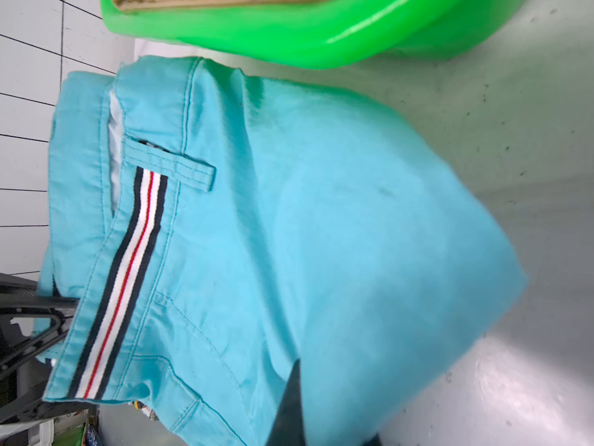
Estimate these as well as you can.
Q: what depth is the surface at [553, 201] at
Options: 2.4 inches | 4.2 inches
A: 4.2 inches
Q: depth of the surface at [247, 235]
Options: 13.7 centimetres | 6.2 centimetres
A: 13.7 centimetres
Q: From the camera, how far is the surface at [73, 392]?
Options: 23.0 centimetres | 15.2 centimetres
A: 23.0 centimetres
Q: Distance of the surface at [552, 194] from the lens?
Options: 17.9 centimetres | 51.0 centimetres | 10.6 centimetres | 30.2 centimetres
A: 10.6 centimetres
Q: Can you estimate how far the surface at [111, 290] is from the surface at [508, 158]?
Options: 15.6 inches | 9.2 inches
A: 9.2 inches
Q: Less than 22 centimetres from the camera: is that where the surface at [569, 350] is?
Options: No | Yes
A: Yes
